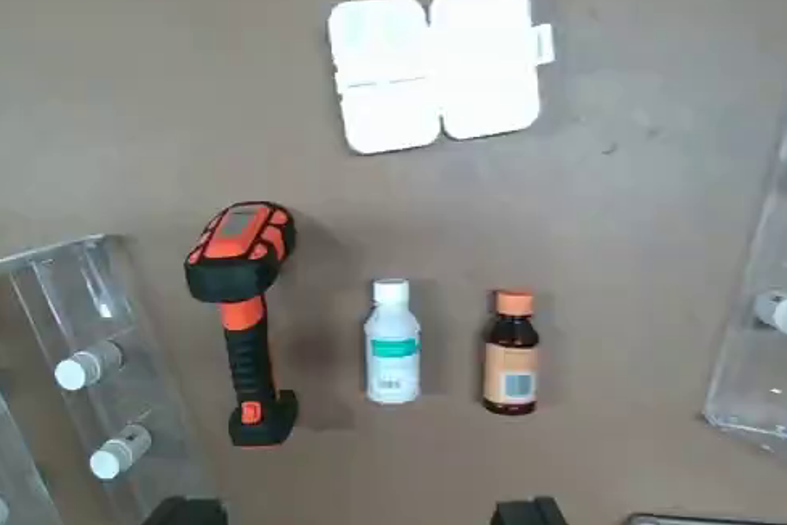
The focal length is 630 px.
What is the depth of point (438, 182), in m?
0.512
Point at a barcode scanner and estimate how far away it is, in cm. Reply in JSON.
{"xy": [232, 266], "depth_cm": 45.1}
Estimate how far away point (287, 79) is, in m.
0.503
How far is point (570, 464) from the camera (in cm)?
55.9
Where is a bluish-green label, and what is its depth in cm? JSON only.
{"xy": [387, 350], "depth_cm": 50.7}
